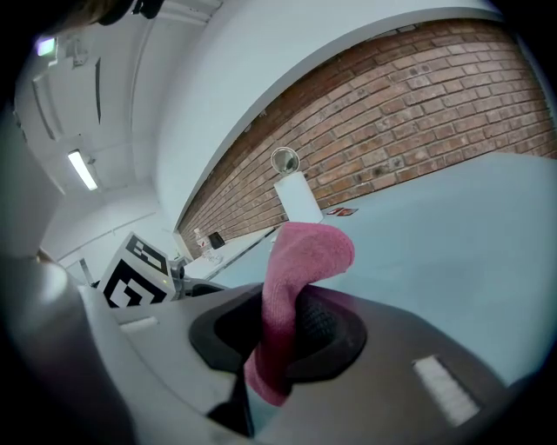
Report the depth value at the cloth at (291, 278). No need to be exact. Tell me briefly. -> Looks like 8 cm.
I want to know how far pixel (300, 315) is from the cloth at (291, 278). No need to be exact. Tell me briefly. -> Somewhere around 3 cm.
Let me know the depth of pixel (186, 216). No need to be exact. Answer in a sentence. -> It's 206 cm away.
